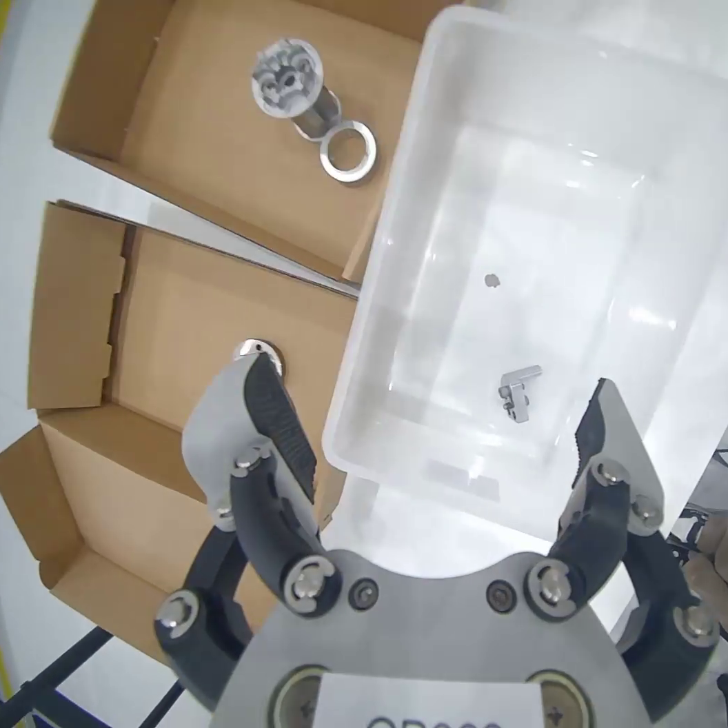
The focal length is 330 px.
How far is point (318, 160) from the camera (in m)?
0.280
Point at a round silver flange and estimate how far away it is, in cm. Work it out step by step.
Position in the image: (347, 175)
Edges: (347, 120), (347, 183)
Size in the image = 183 - 120 = 63 px
Real size: about 5.0 cm
Distance = focal length * real size / size in the image = 330 * 5.0 / 63 = 26.2 cm
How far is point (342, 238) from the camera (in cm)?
28.8
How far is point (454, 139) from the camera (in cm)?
26.0
